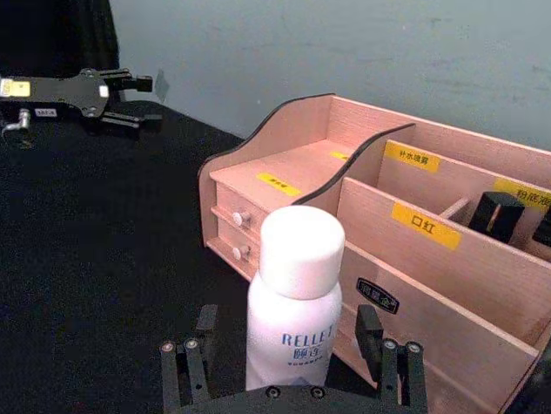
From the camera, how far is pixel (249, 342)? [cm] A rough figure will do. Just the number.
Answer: 17
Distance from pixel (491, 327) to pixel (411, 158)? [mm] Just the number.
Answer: 161
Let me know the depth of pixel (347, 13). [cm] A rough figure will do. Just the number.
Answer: 43
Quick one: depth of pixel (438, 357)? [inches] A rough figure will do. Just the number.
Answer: 8
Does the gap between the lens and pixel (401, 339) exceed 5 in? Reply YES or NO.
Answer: YES
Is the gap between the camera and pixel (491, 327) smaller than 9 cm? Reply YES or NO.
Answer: NO
